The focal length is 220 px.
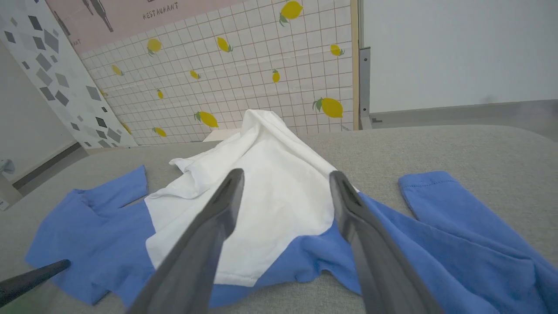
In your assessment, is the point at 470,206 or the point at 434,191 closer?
the point at 470,206

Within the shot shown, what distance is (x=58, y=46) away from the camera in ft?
3.357

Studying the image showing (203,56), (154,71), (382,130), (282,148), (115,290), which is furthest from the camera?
(154,71)

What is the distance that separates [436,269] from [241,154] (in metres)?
0.295

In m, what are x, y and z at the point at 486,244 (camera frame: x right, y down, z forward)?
(0.170, 0.072, 0.168)

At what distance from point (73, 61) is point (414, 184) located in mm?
1545

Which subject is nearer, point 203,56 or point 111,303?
point 111,303

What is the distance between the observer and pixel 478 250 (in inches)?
6.46

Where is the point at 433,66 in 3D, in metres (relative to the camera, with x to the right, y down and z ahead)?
(0.642, -0.369, 0.872)

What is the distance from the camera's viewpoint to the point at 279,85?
2.896ft

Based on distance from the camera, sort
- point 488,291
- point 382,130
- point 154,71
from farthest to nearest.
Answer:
point 154,71, point 382,130, point 488,291

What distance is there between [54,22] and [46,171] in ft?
4.028

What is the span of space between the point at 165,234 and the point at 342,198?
242mm

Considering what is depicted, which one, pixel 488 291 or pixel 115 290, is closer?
pixel 488 291

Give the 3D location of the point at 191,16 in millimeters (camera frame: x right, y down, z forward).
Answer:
(-333, -533, 805)

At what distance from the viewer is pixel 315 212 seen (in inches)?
9.81

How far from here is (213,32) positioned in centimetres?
82.1

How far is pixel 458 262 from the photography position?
168 mm

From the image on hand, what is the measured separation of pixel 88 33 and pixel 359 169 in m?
1.312

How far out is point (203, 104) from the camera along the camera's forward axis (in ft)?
3.376

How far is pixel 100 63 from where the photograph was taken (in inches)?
40.46

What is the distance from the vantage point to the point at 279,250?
0.216 meters

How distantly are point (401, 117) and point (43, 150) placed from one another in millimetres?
2498
